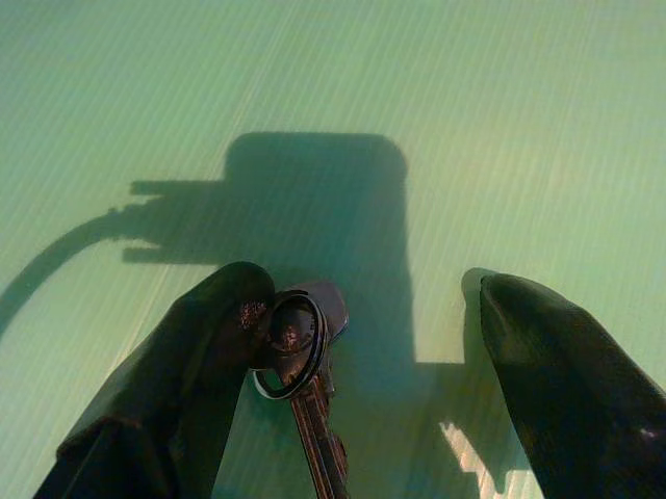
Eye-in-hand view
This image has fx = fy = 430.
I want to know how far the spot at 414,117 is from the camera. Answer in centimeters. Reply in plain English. The distance from the camera to the spot at 414,117 comes out to 12 centimeters.
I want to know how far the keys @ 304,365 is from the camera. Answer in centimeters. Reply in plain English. The distance from the camera to the keys @ 304,365 comes out to 10 centimeters.
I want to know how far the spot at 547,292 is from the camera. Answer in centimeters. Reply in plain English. The distance from the camera to the spot at 547,292 comes out to 9 centimeters.
